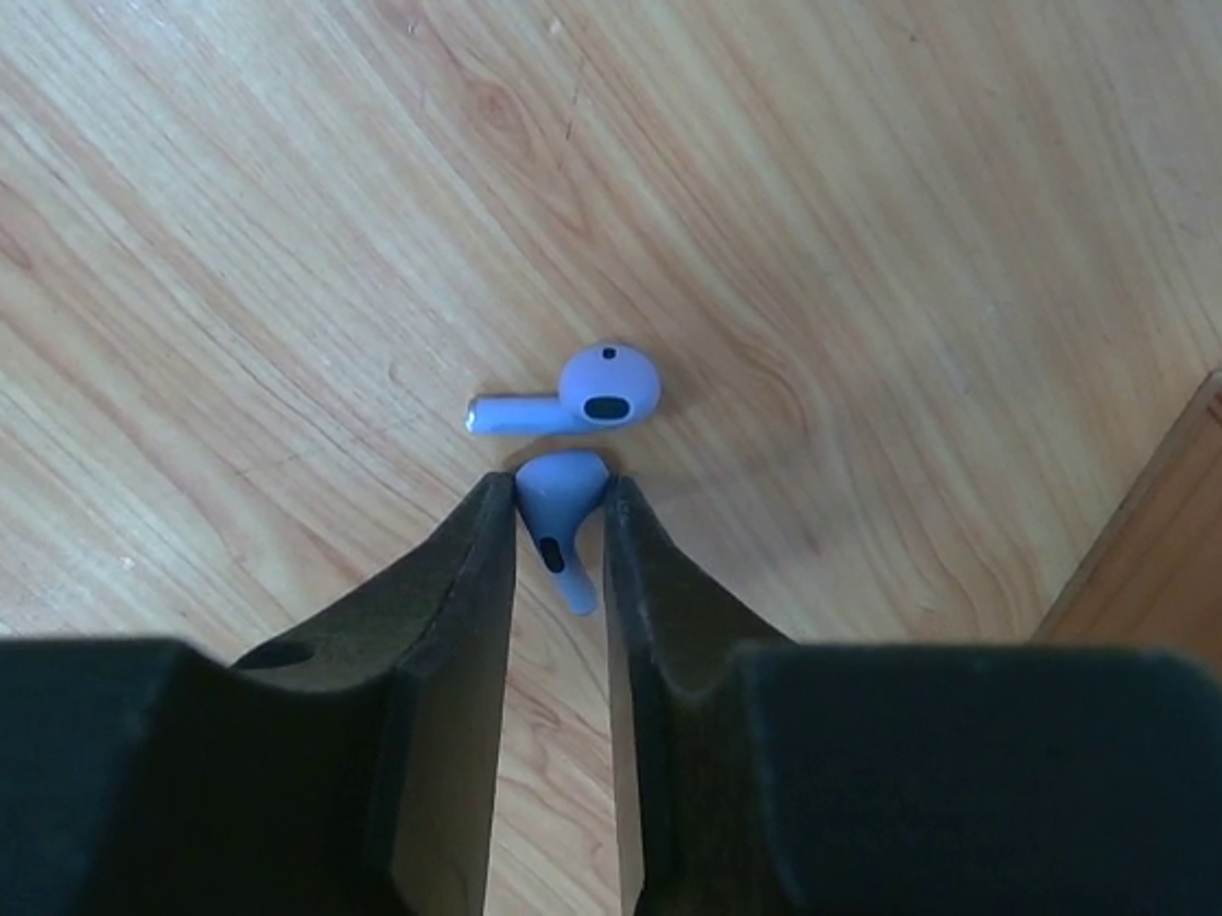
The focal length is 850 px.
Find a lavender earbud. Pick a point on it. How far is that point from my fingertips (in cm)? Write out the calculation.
Where the fingertips would meet: at (559, 498), depth ≈ 14.9 cm
Lavender earbud: at (611, 381), depth ≈ 13.1 cm
Ahead = object depth − fingertip depth = 13.1 − 14.9 = -1.8 cm
Right of the fingertips ≈ 0.9 cm
Down from the fingertips ≈ -2.0 cm
Total distance = √(ahead² + right² + down²) = √((-1.8)² + 0.9² + (-2.0)²) = 2.8 cm
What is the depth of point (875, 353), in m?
0.138
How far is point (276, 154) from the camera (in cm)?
12.7
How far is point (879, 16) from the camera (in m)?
0.115
